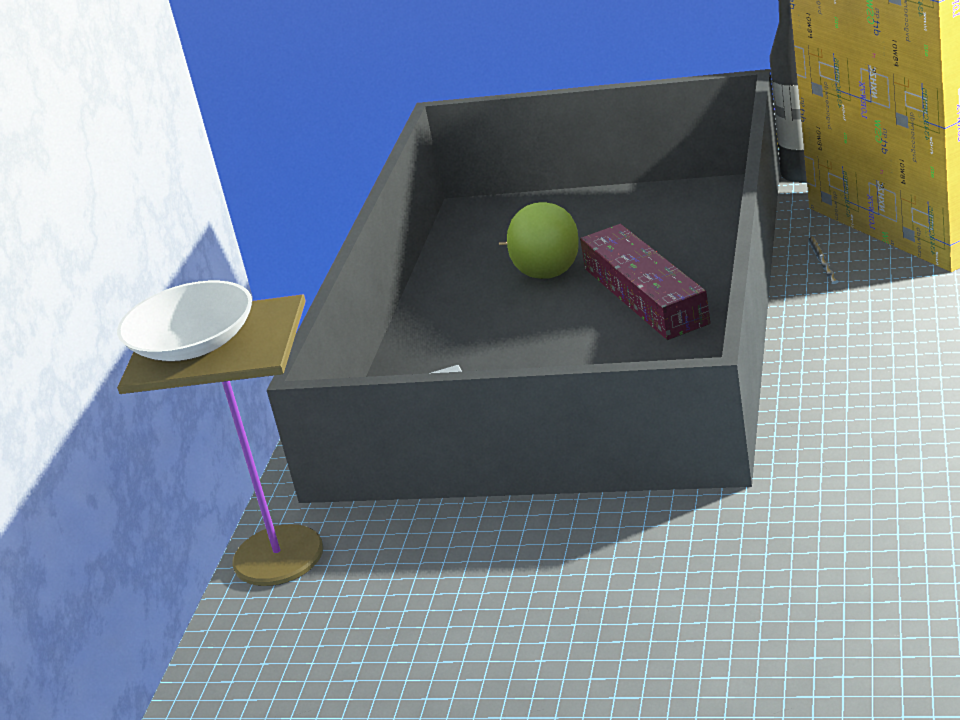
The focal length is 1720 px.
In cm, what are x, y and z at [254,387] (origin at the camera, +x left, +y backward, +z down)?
(29.8, -227.0, 3.6)

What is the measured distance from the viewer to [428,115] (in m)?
1.953

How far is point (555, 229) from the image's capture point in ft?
5.731

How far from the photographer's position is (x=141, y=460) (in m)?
1.933

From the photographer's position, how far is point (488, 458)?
1461 mm

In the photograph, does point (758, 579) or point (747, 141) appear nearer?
point (758, 579)

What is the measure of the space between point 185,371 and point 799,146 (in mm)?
826

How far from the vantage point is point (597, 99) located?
6.249ft

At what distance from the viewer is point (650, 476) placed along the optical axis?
4.725 feet

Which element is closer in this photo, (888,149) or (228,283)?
(228,283)

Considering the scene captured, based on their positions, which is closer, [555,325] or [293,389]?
[293,389]

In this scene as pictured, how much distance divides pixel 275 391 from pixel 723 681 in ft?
1.527

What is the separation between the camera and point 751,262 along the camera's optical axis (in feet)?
5.024

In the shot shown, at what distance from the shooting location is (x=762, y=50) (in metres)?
4.441

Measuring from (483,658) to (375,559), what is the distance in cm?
17.0

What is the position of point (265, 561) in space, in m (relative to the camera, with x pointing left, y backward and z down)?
(0.181, -1.447, 0.170)

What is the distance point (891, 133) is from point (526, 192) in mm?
473

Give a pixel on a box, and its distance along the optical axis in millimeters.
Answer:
[645,281], 1672 millimeters
